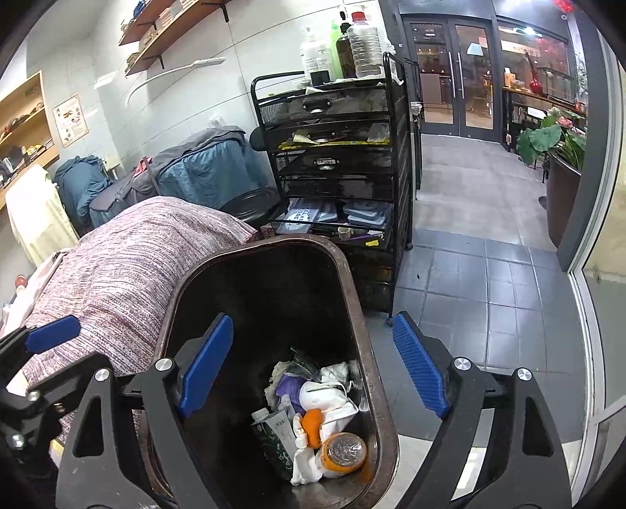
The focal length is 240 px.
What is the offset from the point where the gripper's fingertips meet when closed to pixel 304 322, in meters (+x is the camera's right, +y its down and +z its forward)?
(-0.018, 0.074, 0.248)

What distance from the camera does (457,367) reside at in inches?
2.64

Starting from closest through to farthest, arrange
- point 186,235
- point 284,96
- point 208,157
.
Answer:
1. point 186,235
2. point 284,96
3. point 208,157

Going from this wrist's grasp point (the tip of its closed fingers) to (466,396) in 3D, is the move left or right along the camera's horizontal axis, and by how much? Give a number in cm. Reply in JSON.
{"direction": "right", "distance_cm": 4.6}

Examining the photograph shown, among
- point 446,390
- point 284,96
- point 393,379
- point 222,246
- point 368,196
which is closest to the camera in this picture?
point 446,390

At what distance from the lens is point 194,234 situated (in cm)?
34.1

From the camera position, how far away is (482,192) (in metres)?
1.607

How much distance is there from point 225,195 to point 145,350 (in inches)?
35.86

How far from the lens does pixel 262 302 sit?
341 millimetres

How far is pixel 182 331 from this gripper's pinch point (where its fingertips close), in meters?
0.196

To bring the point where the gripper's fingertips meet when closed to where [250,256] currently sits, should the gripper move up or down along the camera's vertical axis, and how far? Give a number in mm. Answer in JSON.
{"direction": "up", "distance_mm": 32}

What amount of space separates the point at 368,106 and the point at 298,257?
1.214 ft

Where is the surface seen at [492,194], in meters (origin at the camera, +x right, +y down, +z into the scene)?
(1.490, -0.496, 1.565)

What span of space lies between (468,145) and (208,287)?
3595 millimetres

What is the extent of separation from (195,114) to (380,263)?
1436 mm

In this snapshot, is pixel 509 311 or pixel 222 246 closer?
pixel 222 246

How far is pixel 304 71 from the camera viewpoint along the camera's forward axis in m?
0.615

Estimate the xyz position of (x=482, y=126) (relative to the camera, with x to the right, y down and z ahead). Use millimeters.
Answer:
(2631, -1987, 2691)

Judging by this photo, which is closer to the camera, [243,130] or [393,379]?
[393,379]

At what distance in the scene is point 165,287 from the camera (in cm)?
24.9

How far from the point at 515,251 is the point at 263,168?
4.932ft

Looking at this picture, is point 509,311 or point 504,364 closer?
point 504,364

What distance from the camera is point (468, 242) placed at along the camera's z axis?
45.68 inches

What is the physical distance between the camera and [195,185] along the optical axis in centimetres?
86.0

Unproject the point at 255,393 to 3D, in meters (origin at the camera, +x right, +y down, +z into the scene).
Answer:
(-0.114, 0.270, 0.398)

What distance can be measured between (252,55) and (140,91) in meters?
1.281

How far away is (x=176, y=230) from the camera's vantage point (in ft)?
1.027
